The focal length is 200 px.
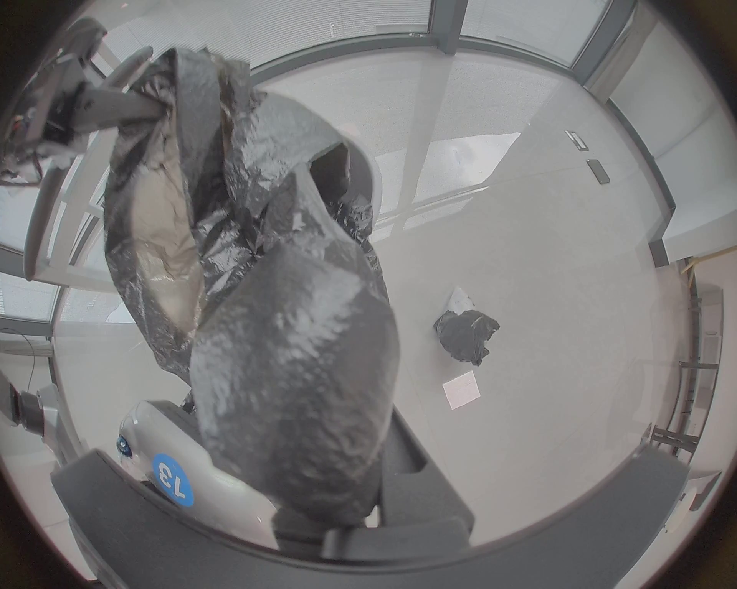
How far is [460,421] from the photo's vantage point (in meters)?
0.39

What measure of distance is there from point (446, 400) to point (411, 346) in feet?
0.50

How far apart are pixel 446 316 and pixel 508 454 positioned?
0.44m

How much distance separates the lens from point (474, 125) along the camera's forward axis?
0.48m

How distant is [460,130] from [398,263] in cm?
49.6

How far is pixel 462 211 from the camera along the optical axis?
44.3 cm

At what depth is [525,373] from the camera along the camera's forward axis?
39.1cm

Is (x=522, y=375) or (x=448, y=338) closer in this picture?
(x=448, y=338)

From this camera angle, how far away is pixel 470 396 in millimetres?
393

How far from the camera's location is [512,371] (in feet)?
1.29

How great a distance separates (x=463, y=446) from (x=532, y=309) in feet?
1.24

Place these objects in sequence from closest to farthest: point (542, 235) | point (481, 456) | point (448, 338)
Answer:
point (448, 338)
point (481, 456)
point (542, 235)

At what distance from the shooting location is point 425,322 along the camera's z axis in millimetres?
417

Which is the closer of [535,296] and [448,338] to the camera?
[448,338]

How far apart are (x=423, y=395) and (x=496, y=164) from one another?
2.157 feet

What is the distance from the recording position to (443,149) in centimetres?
46.7

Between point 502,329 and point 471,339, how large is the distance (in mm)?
230

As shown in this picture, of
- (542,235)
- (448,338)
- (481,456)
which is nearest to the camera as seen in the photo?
(448,338)

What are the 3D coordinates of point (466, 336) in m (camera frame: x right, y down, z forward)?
(0.140, 0.059, 0.263)

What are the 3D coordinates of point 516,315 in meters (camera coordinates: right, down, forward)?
(0.355, 0.050, 0.409)

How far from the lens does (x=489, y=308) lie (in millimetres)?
414

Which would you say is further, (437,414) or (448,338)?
(437,414)

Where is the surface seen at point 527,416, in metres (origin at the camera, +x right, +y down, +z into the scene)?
(0.414, 0.315, 0.376)
